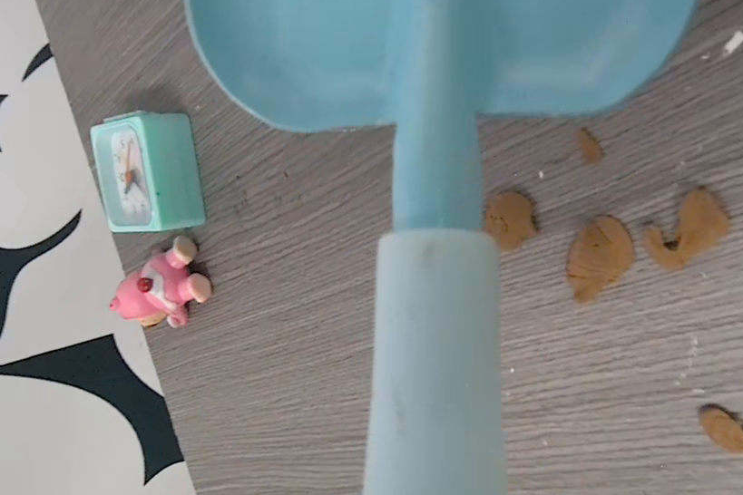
Operator: Teleop here, how wide is the clock seen at (143, 146) so I can set the jaws?
Robot: 5.8 centimetres
Operator: please estimate depth for the clock seen at (143, 146)
Robot: 32.1 centimetres
